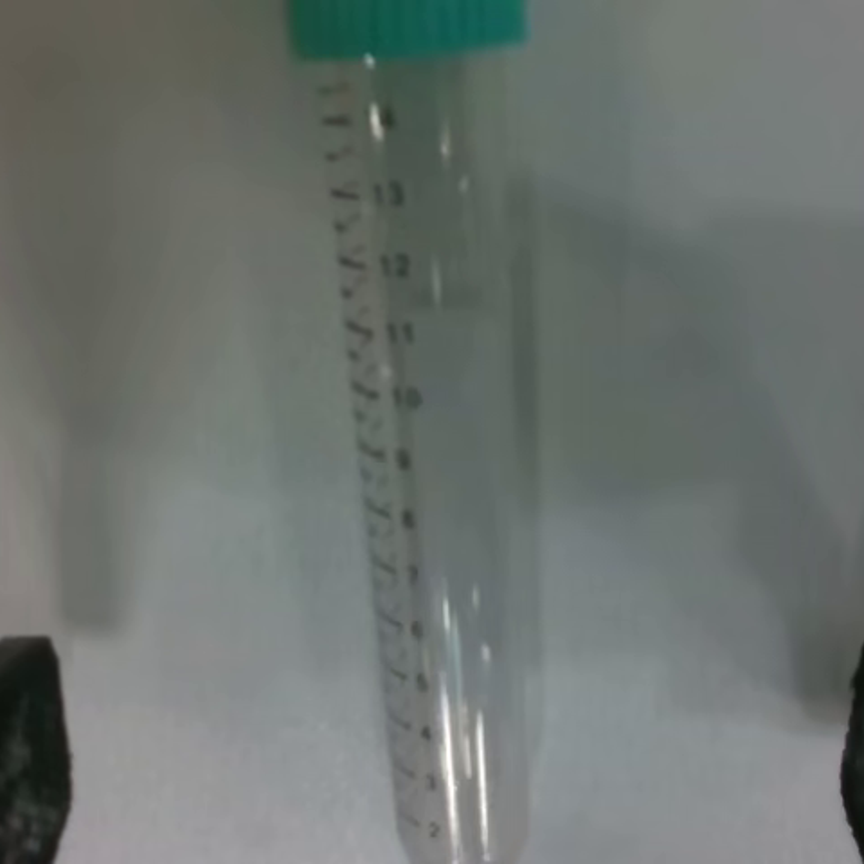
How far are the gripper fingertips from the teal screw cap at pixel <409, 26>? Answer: 71 millimeters from the fingertips.
